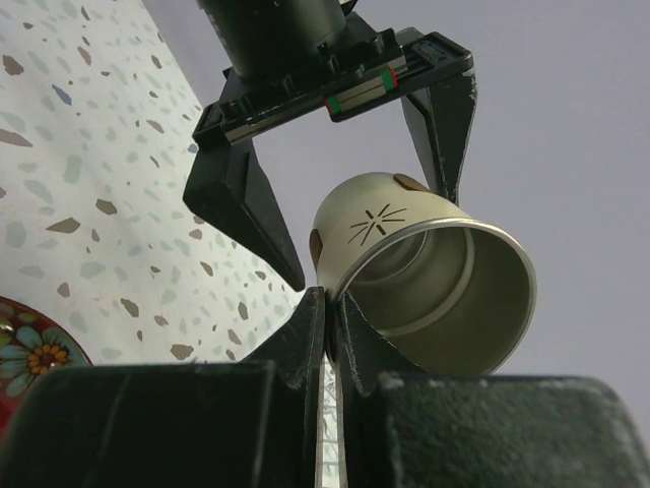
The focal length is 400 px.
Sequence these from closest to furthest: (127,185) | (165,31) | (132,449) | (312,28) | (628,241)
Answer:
(132,449)
(312,28)
(127,185)
(628,241)
(165,31)

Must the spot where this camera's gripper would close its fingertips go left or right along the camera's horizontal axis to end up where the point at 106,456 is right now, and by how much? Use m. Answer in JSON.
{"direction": "left", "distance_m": 0.016}

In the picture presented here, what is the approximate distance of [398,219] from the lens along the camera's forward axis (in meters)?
0.136

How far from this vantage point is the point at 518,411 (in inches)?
1.26

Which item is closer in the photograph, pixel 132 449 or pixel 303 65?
pixel 132 449

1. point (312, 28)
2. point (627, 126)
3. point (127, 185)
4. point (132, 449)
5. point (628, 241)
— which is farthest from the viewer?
point (628, 241)

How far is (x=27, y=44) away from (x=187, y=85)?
0.212 metres

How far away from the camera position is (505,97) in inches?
18.57

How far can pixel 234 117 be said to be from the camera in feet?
0.552

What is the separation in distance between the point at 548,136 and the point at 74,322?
0.514 m

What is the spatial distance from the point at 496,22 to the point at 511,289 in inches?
16.58

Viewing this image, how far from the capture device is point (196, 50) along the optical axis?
1.836 ft

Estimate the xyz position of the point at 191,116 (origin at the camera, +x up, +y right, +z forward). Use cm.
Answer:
(17.4, -18.4, 51.7)

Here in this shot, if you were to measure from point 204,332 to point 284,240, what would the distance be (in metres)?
0.209

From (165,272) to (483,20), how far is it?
1.456 feet

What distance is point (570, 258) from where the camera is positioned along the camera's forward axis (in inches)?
19.95

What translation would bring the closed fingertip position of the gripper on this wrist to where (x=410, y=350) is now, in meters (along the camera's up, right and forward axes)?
(-0.026, 0.036, 0.027)

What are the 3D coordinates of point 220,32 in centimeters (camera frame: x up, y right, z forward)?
(9.2, -4.8, 16.8)

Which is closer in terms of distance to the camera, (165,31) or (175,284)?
(175,284)

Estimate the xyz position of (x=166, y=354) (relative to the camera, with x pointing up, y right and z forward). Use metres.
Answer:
(-0.087, -0.140, 0.333)

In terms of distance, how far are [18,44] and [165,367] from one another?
1.419 ft

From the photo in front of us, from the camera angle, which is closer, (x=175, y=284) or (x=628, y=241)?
(x=175, y=284)

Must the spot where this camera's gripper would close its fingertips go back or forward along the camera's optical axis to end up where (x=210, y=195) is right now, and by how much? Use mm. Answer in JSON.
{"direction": "forward", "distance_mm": 27}

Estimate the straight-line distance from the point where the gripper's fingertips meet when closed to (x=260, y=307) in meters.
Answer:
0.339

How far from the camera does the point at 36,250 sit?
0.276m

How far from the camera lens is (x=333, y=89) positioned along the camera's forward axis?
15.9 cm

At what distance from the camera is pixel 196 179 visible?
180 mm
